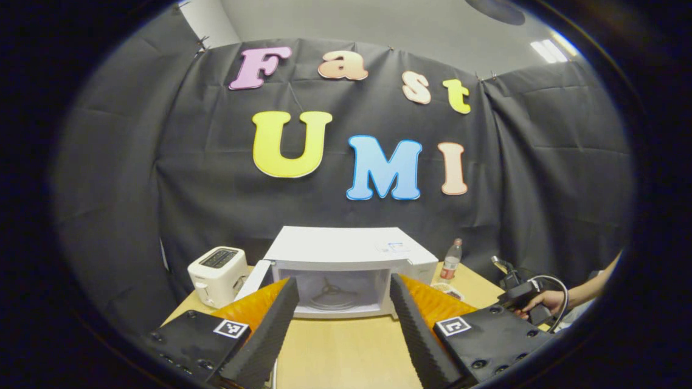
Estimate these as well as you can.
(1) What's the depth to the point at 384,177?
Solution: 34.4 inches.
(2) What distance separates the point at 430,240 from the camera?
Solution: 35.9 inches.
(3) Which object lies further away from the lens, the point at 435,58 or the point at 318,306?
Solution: The point at 435,58.
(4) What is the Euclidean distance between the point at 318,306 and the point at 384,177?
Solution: 26.0 inches.
